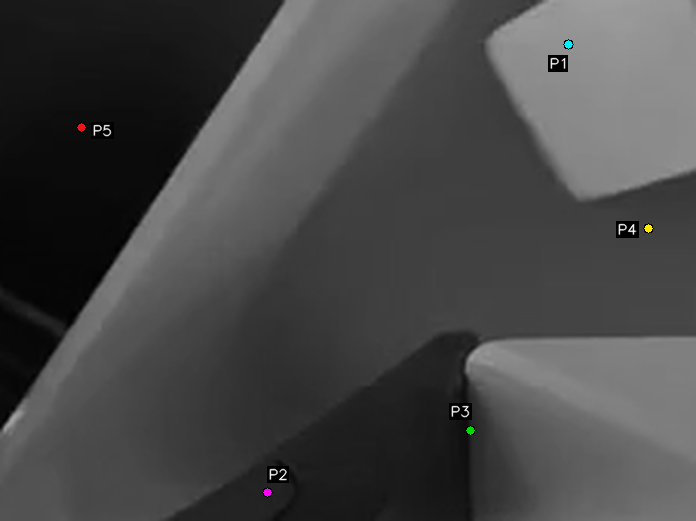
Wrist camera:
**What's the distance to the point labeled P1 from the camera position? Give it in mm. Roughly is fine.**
128mm, roughly.

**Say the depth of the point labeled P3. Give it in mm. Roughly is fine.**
Maybe 89mm.

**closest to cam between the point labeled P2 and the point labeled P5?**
The point labeled P2 is closer.

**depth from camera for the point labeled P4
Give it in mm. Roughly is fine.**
Maybe 149mm.

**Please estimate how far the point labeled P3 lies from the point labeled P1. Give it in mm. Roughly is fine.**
Around 61mm.

